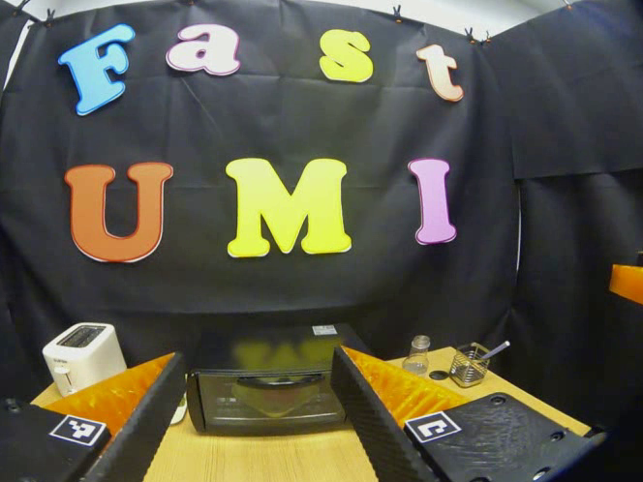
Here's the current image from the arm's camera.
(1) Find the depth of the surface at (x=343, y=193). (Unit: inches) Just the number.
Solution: 32.9
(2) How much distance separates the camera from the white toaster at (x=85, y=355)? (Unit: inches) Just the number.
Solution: 16.7
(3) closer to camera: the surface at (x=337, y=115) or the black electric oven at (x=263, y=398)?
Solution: black electric oven at (x=263, y=398)
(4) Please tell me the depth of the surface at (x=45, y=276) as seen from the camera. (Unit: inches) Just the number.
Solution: 22.1
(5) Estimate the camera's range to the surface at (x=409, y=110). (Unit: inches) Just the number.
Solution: 35.0
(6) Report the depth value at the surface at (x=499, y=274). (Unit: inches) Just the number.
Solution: 38.2
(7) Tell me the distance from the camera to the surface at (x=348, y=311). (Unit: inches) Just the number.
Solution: 32.3
